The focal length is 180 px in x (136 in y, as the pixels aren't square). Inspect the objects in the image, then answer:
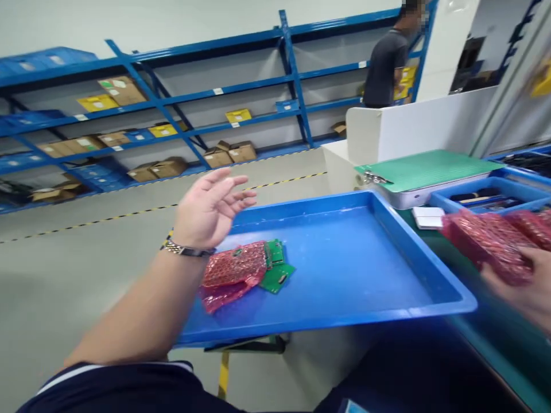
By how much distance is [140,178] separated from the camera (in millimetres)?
3701

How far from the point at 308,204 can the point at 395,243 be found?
0.845ft

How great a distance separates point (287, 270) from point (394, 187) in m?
0.363

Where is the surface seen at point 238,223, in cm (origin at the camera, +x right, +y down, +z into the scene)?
(-10.9, 6.9, 57.9)

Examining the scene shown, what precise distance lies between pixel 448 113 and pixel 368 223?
0.475m

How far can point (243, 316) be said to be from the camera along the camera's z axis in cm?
33.8

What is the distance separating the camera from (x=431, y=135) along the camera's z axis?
0.479 meters

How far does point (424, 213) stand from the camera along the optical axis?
391 millimetres

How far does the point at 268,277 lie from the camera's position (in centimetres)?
38.6

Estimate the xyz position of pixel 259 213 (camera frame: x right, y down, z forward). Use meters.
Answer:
(-0.045, 0.030, 0.555)

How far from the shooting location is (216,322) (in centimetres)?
33.7

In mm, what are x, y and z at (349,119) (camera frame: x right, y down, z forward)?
(260, -407, 599)

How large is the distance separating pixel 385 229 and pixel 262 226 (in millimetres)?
348

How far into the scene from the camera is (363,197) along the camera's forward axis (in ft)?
1.577

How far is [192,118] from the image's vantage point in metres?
3.164

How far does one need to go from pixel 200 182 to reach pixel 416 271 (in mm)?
420

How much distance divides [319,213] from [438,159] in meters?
0.421

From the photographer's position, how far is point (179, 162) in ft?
11.037
